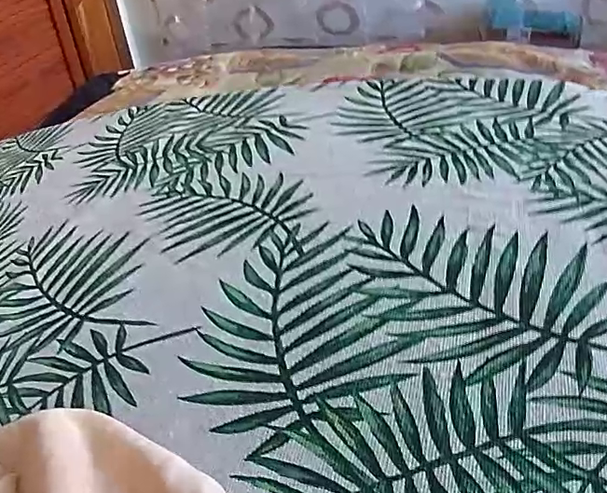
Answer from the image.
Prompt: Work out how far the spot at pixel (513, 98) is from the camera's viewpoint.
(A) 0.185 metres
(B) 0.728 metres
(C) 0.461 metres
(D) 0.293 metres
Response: (D)

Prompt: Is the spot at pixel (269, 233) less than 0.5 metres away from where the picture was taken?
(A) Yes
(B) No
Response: (A)

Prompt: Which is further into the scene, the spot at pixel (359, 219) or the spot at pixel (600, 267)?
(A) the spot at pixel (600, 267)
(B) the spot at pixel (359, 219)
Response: (B)

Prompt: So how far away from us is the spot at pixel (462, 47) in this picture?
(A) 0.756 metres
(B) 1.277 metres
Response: (B)

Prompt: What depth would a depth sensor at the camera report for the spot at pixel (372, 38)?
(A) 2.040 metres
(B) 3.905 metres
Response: (A)

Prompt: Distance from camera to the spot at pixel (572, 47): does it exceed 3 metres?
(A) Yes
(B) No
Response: (B)

